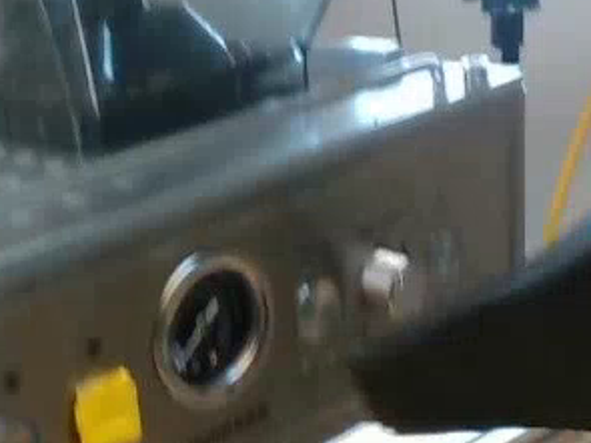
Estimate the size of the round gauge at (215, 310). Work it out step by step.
Real size: about 4.4 cm
Edge pixels: (198, 405), (225, 257)
Size in pixels = sqrt((225 - 198)^2 + (405 - 257)^2) = 150 px
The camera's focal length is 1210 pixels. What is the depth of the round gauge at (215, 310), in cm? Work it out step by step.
Distance from the camera = focal length * real size / size in pixels = 1210 * 4.4 / 150 = 35.5 cm
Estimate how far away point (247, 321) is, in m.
0.360
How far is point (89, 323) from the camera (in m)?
0.321
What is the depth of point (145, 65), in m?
0.394
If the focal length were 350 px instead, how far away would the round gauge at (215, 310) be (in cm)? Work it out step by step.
Distance from the camera = focal length * real size / size in pixels = 350 * 4.4 / 150 = 10.3 cm
